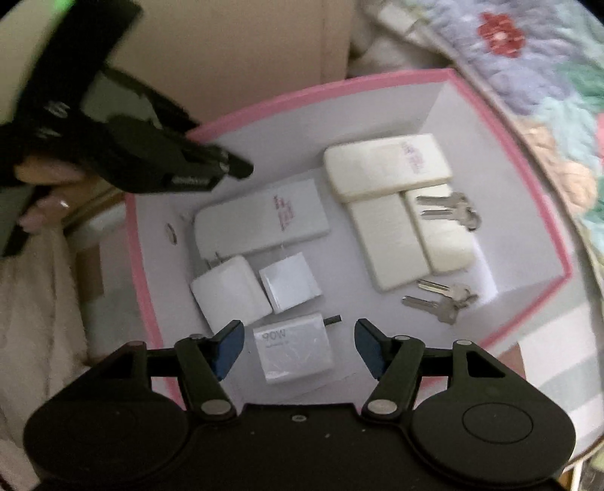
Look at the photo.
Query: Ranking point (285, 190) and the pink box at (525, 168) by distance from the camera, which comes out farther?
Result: Point (285, 190) lies farther out.
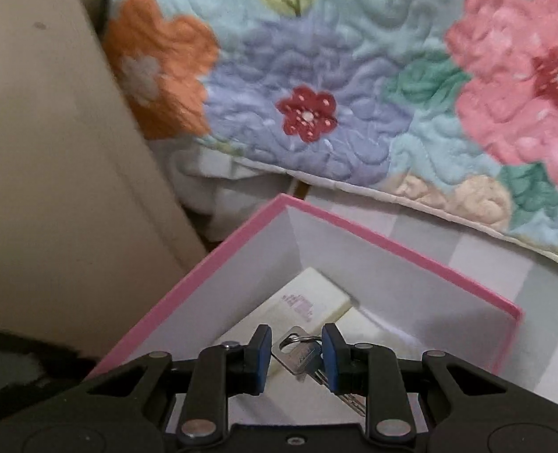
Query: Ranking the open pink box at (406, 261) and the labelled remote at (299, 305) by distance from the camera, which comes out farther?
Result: The labelled remote lies farther out.
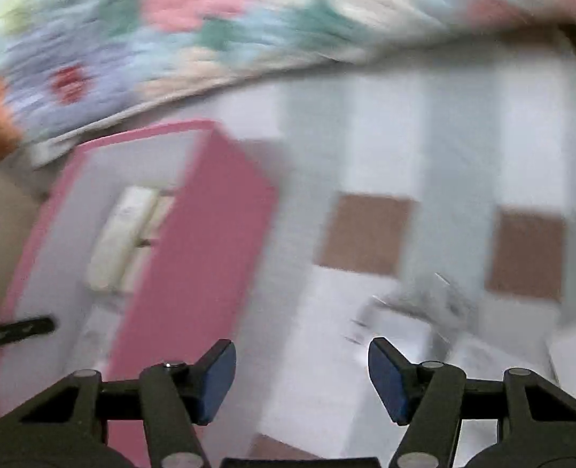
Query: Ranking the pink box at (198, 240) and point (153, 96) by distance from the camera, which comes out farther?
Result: Point (153, 96) lies farther out.
